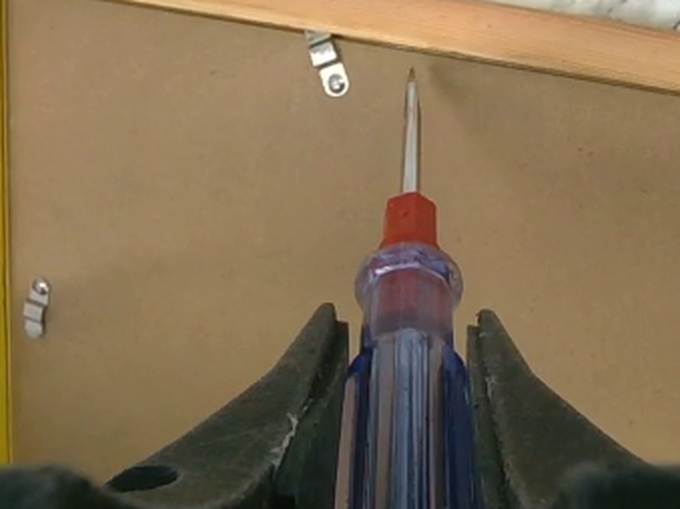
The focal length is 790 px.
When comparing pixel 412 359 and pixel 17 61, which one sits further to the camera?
pixel 17 61

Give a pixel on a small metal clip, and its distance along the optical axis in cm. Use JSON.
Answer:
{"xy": [327, 61], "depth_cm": 23.4}

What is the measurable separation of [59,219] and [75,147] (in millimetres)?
27

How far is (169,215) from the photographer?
0.27 meters

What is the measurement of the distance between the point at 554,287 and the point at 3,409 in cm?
21.0

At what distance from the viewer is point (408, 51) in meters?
0.23

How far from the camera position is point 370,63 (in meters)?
0.23

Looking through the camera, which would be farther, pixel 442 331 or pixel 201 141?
pixel 201 141

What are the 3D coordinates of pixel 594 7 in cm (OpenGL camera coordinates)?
(7.1, 7.0, -21.2)

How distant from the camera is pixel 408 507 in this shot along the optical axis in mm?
102

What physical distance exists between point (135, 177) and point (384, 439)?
0.18 metres

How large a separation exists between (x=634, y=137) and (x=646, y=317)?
0.05 m

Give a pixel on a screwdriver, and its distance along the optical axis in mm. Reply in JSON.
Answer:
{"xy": [406, 403], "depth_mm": 114}

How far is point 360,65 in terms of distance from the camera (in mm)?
232

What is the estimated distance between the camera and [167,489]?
0.239 feet

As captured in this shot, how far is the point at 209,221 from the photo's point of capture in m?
0.27

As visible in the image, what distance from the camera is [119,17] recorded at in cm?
25.7

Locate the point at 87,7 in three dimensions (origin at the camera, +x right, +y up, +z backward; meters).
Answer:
(-0.079, 0.079, -0.260)

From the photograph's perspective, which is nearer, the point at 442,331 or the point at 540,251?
the point at 442,331
